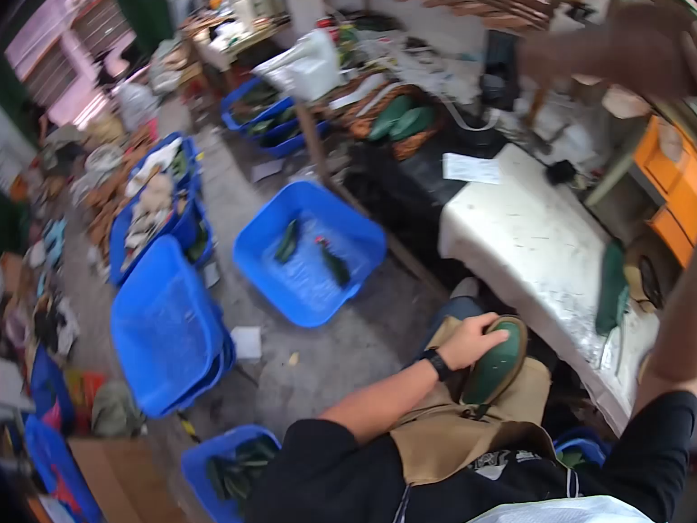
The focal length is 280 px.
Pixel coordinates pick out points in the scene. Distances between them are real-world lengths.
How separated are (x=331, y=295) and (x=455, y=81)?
958mm

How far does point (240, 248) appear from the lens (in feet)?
4.30

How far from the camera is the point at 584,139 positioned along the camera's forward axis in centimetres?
47.6

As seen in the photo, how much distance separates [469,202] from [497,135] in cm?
23.4

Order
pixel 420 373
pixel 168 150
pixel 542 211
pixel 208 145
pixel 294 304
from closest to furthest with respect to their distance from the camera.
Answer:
pixel 420 373 → pixel 542 211 → pixel 294 304 → pixel 168 150 → pixel 208 145

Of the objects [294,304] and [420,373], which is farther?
[294,304]

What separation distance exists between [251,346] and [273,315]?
0.19 metres

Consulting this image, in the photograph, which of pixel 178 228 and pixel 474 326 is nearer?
pixel 474 326

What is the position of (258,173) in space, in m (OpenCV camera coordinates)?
(-0.517, -0.492, 1.458)

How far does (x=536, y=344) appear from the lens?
0.60 m

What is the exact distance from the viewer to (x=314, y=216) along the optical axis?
1.31 meters

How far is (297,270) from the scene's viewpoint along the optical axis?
4.208ft

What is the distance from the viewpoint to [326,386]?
110.9 cm

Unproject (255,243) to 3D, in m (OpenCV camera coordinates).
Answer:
(-0.453, -0.083, 1.306)

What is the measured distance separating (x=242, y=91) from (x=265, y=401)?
1.73 meters

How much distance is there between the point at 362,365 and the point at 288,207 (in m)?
0.80

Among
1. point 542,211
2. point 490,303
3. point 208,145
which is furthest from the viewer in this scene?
point 208,145

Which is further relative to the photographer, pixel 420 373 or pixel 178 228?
pixel 178 228

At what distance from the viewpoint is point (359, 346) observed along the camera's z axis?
114.2 cm

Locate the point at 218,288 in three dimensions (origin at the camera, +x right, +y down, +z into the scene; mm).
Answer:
(-687, 145, 1350)

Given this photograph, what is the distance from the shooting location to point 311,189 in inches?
50.55

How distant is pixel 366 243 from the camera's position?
118.6cm

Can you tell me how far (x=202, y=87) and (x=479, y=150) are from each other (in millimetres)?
2116
